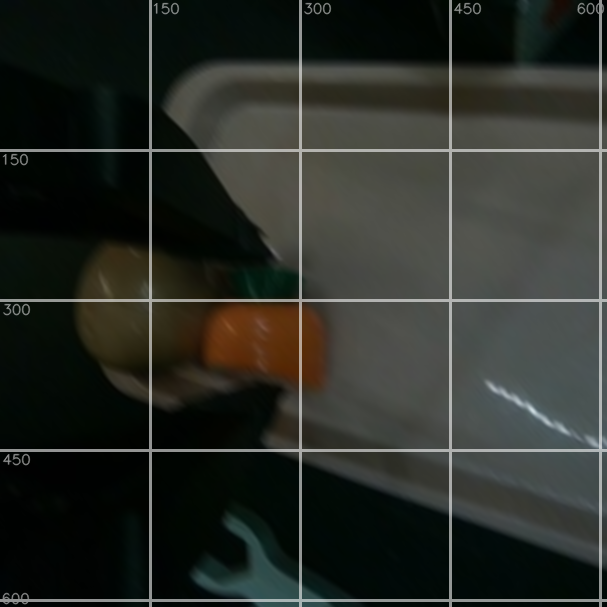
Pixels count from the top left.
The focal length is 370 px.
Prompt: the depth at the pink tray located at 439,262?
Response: 14.5 cm

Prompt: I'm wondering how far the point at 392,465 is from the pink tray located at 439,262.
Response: 8.0 cm

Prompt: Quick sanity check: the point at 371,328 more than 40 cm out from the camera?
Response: Nope

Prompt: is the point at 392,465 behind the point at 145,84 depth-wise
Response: Nope

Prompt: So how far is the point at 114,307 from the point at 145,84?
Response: 12.3 cm

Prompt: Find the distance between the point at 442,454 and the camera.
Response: 14.4 cm

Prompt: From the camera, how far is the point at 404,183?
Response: 14.8 cm

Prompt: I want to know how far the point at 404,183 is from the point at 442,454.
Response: 10.7 cm

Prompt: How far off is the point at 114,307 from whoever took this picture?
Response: 13.7 cm

